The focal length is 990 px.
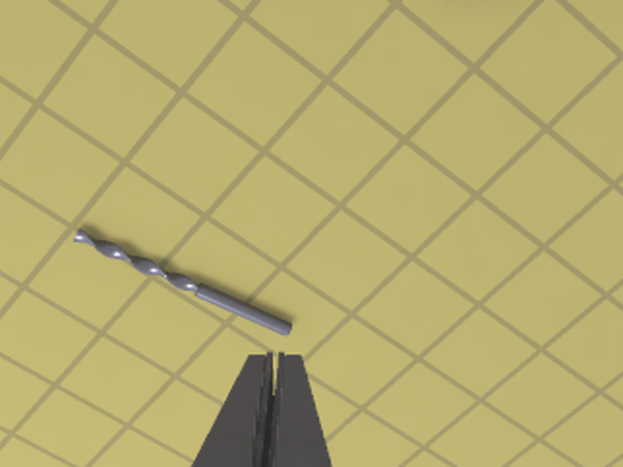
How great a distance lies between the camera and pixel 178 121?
8.75 inches

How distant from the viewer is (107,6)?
0.208 metres

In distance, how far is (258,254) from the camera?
24.1 centimetres

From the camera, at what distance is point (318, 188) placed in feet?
0.757

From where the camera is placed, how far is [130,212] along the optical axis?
0.235m

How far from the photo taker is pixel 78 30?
8.32 inches

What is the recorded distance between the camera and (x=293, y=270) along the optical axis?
24.3cm
